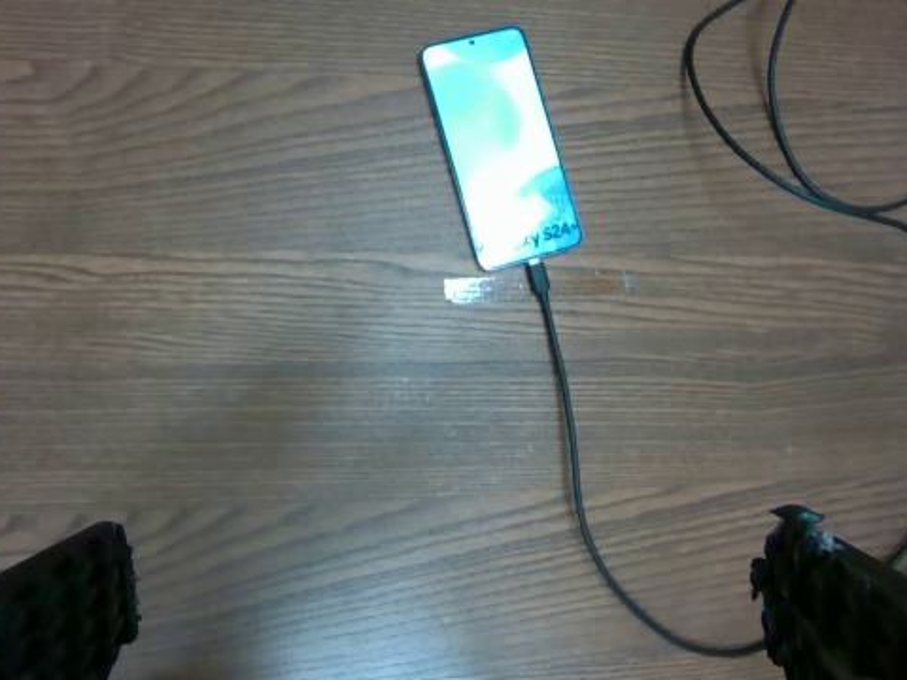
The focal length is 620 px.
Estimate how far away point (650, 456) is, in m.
0.431
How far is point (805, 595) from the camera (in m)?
0.086
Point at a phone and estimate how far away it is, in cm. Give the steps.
Pixel: (480, 78)
Edges: (450, 162), (552, 132)
Size in pixels = √((552 - 450)² + (162 - 132)²) = 106 px
Actual size ≈ 7.3 cm
Depth = focal length · actual size / size in pixels = 620 · 7.3 / 106 = 42.7 cm
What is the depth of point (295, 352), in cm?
39.9
